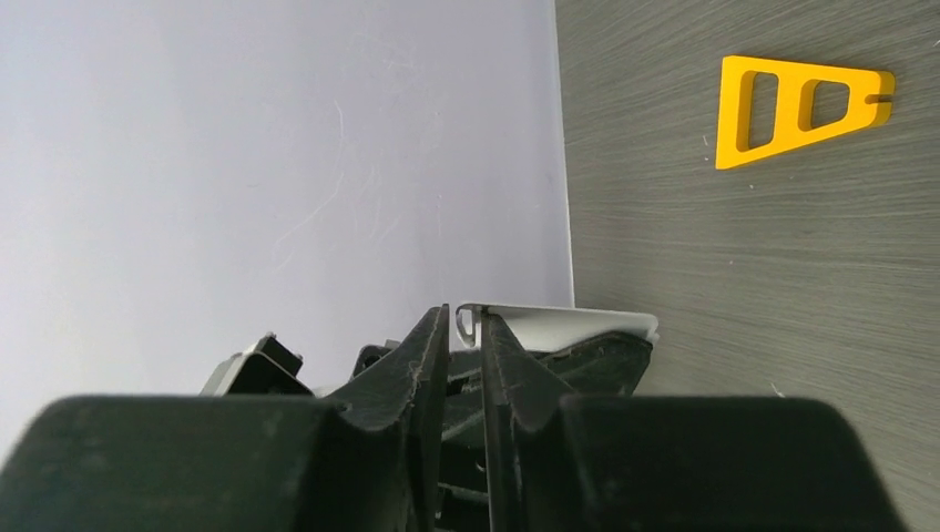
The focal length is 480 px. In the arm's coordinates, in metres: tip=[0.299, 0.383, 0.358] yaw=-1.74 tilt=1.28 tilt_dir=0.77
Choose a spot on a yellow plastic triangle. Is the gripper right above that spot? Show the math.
Yellow plastic triangle: at (869, 83)
Going straight down, the gripper lands at: (533, 312)
Gap right in the image ~ -0.092 m, ignoring height (the point only appears right of the landing spot because of the viewpoint)
Gap up in the image ~ 0.089 m
Image right, in the arm's axes = (cos(yaw), sin(yaw)) = (cos(-1.74), sin(-1.74)) = (-0.168, -0.986)
Image up, in the arm's axes = (-sin(yaw), cos(yaw)) = (0.986, -0.168)
Move = gap right * image right + gap up * image up = -0.092 * (-0.168, -0.986) + 0.089 * (0.986, -0.168) = (0.103, 0.076) m
Target = tip + move = (0.299, 0.383) + (0.103, 0.076) = (0.402, 0.459) m
Length of the move = sqrt(0.103**2 + 0.076**2) = 0.128 m
Lined up (within 0.02 m)? 0.128 >= 0.02, so no
